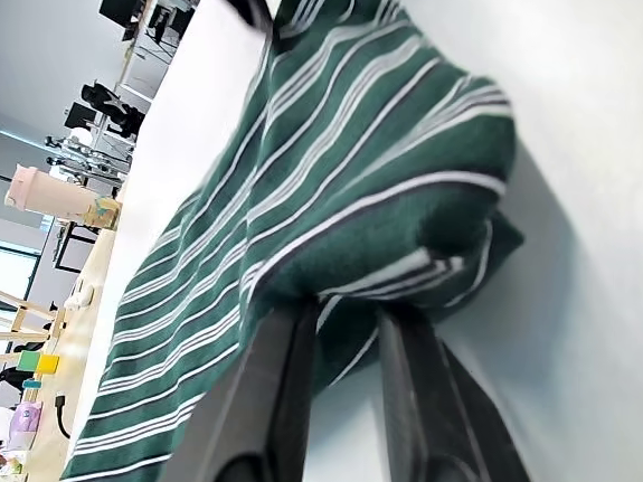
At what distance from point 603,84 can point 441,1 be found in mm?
83

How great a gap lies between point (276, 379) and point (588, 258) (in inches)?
2.96

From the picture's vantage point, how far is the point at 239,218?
8.33 inches

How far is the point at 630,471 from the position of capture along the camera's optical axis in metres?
0.06

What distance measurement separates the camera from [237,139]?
24.2cm

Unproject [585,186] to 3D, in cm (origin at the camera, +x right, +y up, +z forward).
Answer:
(6.5, 1.3, 8.2)

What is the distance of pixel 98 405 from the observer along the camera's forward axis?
0.748ft

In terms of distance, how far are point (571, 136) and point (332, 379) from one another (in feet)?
0.32

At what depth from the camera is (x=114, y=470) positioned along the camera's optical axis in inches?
7.24

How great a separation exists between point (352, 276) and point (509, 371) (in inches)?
1.82

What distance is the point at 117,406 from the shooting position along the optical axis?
217 millimetres

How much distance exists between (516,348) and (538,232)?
0.100 feet

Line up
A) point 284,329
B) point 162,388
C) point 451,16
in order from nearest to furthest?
1. point 284,329
2. point 451,16
3. point 162,388

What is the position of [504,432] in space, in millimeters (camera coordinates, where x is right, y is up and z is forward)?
(31, -32, 53)

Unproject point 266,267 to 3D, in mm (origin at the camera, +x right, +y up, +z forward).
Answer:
(-15, -7, 91)

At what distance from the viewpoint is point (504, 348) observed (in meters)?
0.08

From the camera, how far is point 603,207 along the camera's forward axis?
0.256ft

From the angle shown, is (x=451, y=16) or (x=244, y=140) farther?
(x=244, y=140)

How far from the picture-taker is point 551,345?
76mm

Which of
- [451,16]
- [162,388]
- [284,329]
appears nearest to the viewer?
[284,329]

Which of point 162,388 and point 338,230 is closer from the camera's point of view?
point 338,230

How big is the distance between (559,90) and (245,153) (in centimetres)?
17.8
